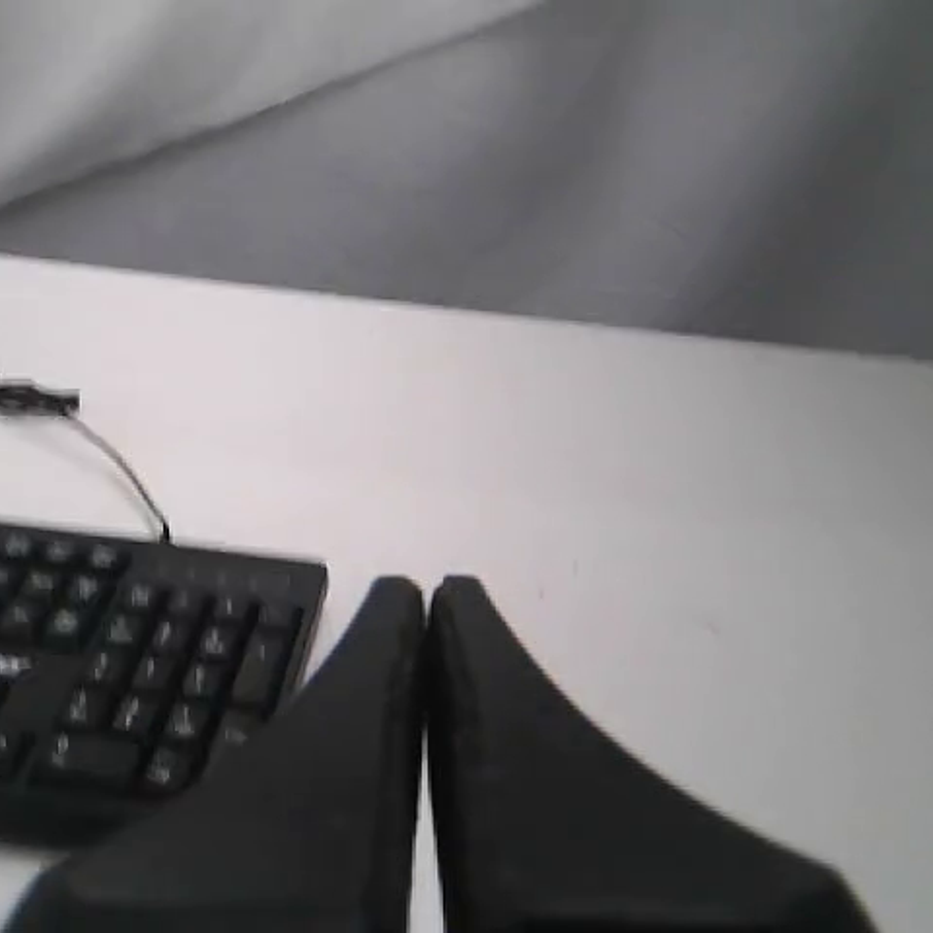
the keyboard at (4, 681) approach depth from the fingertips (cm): 21.0
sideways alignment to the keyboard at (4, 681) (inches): left by 6.0
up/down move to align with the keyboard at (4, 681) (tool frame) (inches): down by 5.7
